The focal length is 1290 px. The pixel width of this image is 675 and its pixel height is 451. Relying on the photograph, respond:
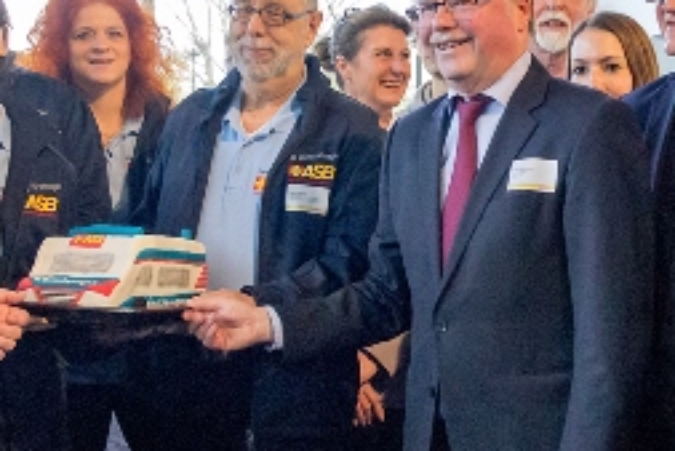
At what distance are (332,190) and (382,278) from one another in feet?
0.92

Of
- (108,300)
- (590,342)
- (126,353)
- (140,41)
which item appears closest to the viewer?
(590,342)

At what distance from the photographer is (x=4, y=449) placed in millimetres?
2764

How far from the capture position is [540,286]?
7.43 ft

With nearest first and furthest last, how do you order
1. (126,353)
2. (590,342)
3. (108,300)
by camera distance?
(590,342) → (108,300) → (126,353)

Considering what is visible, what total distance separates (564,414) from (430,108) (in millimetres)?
695

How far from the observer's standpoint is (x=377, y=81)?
4279mm

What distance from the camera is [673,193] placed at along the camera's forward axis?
235cm

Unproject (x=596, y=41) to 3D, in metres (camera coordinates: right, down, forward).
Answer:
(0.79, -0.56, 3.89)

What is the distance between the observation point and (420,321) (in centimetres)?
244

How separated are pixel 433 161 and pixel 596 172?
0.38m

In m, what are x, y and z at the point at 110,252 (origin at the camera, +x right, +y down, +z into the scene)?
(-0.45, 0.05, 2.63)

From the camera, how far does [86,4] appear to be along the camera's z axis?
11.9ft

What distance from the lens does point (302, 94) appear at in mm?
3027

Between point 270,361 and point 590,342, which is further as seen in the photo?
point 270,361

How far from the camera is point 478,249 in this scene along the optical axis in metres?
2.30

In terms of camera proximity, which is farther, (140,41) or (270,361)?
(140,41)

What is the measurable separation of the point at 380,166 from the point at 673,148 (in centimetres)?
77

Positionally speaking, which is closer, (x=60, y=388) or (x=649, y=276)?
(x=649, y=276)

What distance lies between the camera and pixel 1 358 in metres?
2.61

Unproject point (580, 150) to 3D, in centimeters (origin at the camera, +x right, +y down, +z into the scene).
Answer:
(43, -13, 223)

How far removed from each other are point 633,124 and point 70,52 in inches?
73.3

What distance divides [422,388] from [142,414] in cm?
95
